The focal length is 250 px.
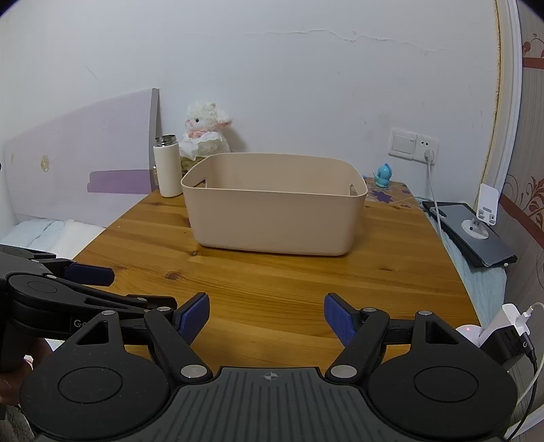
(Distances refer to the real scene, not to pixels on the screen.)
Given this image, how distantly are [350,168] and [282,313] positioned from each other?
317 mm

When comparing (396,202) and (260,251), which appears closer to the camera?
(260,251)

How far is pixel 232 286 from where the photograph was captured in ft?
1.188

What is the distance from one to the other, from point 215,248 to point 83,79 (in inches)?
41.32

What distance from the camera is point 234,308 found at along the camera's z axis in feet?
1.072

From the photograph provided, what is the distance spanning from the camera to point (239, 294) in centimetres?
34.9

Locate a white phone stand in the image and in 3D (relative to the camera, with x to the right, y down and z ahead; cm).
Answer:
(476, 231), at (60.4, -2.3, 56.7)

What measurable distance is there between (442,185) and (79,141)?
1.444 meters

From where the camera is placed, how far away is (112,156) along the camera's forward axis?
799mm

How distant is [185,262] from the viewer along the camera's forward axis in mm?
402

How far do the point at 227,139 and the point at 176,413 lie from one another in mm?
854

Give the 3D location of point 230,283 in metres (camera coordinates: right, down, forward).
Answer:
(-0.060, 0.064, 0.367)

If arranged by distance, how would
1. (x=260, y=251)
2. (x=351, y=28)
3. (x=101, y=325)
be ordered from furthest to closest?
(x=351, y=28) > (x=260, y=251) > (x=101, y=325)

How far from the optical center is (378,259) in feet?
1.372

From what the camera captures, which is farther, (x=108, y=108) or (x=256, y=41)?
(x=108, y=108)

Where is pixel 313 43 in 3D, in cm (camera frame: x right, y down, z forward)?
(12.5, -57.4, 57.4)

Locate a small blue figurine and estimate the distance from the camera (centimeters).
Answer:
(383,174), 68.2 centimeters

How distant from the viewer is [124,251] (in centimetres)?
42.1

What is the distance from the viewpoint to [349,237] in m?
0.391
